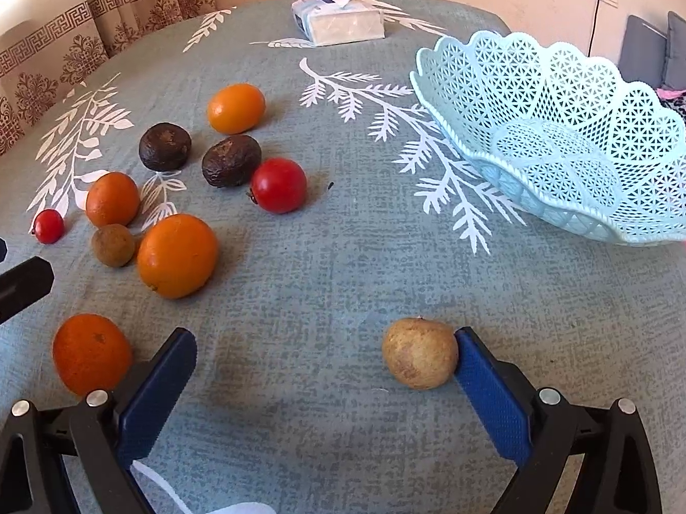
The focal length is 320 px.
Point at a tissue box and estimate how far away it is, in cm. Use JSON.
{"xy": [327, 23], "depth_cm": 30.2}
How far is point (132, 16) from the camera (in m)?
0.525
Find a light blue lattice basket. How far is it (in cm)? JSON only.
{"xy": [581, 146], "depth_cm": 16.7}
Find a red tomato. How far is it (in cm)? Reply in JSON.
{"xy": [279, 180], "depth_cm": 15.7}
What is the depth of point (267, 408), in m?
0.106
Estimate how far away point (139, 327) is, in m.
0.133
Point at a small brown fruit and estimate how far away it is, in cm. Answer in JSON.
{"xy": [419, 350], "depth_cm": 9.8}
